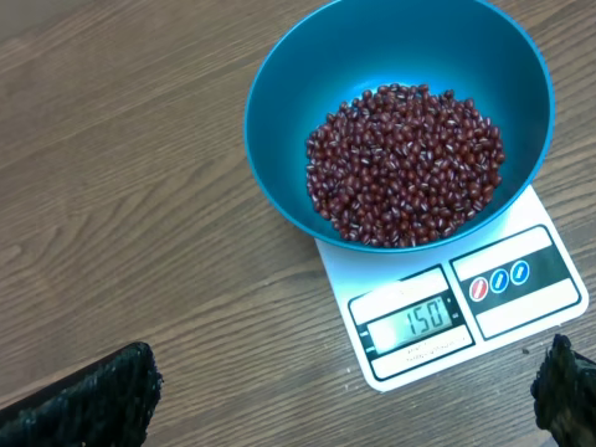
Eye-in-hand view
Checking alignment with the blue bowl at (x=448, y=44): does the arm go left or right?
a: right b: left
a
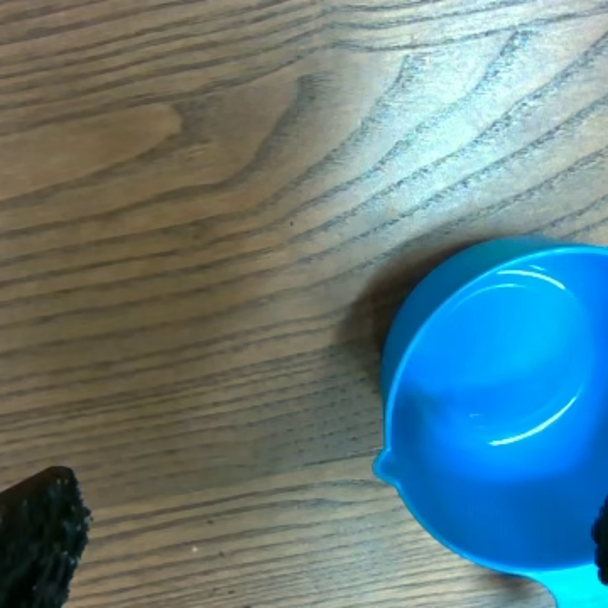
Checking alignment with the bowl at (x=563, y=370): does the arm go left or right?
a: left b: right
b
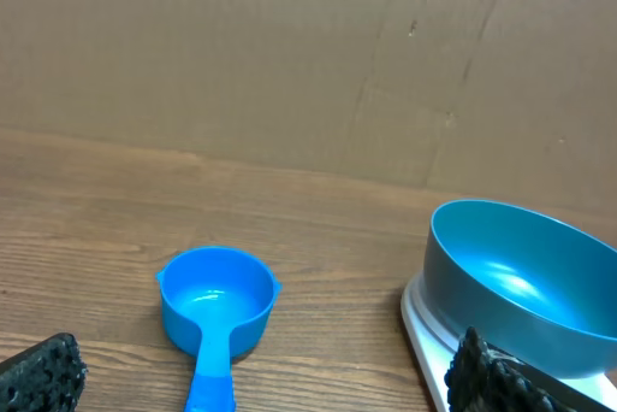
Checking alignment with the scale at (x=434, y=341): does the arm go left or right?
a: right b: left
a
